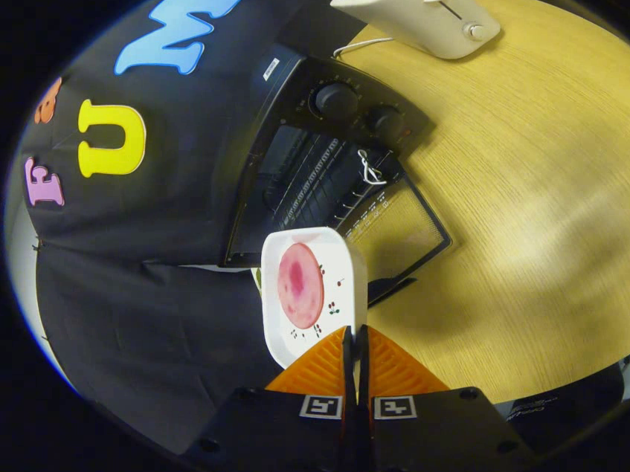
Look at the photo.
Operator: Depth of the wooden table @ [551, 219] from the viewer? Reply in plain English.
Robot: 12.8 cm from the camera.
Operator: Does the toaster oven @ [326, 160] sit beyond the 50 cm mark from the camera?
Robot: No
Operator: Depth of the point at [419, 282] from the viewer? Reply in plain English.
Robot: Approximately 25.1 cm.
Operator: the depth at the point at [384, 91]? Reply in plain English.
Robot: Close to 17.4 cm.
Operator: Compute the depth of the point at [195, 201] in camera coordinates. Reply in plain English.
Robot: The point at [195, 201] sits about 78.5 cm away.
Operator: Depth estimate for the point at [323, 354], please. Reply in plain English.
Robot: It's 10.9 cm away.
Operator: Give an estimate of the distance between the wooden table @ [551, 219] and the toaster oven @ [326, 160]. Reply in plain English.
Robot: Around 30.5 cm.
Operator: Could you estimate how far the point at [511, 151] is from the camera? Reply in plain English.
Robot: Looks like 16.2 cm.
